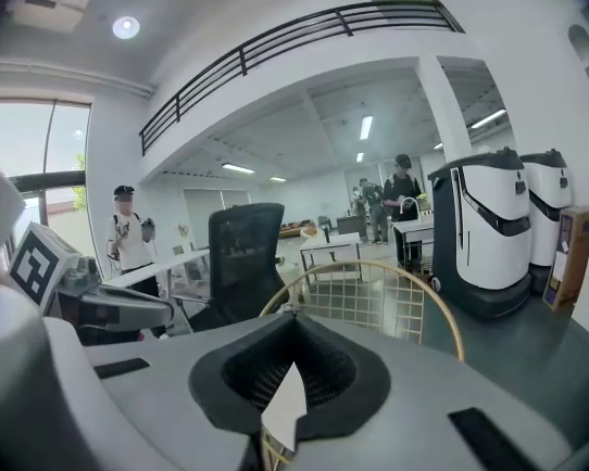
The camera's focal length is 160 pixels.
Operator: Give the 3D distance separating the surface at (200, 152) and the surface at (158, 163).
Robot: 93 cm
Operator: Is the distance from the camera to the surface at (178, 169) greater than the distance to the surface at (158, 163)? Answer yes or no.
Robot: yes
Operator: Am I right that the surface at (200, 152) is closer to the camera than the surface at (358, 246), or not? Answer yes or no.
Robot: no
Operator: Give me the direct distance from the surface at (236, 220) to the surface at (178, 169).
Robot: 447 cm
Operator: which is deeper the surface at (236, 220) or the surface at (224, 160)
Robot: the surface at (224, 160)
